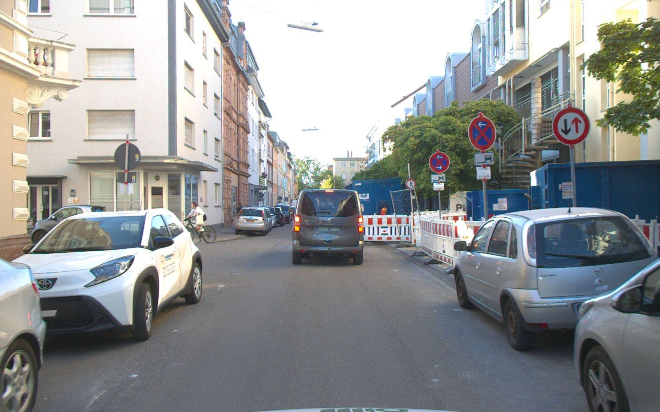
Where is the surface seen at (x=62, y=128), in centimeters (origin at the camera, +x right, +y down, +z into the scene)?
(-1255, -322, 2547)

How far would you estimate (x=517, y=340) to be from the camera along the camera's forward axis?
6.01m

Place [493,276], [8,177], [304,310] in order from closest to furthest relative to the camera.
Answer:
1. [493,276]
2. [304,310]
3. [8,177]

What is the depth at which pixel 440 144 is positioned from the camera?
2121 centimetres

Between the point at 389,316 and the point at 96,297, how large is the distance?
3.85 m

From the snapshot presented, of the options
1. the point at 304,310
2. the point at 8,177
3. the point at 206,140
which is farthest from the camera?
the point at 206,140

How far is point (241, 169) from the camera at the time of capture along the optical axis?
45.9m

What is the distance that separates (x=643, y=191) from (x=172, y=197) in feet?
71.4

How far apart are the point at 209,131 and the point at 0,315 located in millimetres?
30758

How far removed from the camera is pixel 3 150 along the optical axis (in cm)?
1108

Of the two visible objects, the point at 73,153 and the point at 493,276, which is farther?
the point at 73,153

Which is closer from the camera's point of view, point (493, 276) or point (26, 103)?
point (493, 276)

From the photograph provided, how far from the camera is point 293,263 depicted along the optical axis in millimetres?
14827

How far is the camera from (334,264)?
14.6 m

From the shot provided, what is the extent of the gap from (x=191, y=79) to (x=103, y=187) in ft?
24.9

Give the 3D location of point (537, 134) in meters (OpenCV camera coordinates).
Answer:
(7.30, -2.36, 20.05)

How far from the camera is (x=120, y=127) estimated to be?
2582 cm

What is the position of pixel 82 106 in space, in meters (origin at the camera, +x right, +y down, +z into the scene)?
(-11.63, -4.20, 25.53)

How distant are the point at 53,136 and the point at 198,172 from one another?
24.9 ft

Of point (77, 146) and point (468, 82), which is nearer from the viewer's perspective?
point (77, 146)

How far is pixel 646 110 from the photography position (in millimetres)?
9141

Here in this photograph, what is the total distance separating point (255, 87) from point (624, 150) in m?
41.2

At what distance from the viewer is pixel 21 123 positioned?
1173cm
